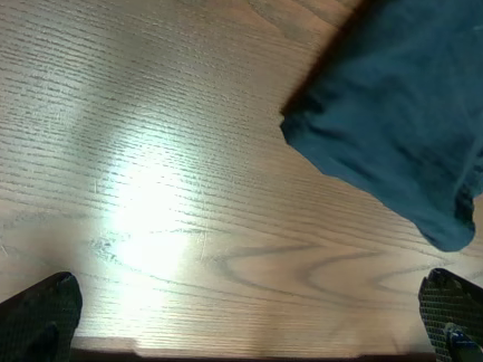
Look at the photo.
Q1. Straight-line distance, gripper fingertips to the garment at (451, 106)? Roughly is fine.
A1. About 260 mm

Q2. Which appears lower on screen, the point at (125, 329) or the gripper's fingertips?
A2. The point at (125, 329)

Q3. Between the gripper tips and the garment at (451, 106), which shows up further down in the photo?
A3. The gripper tips

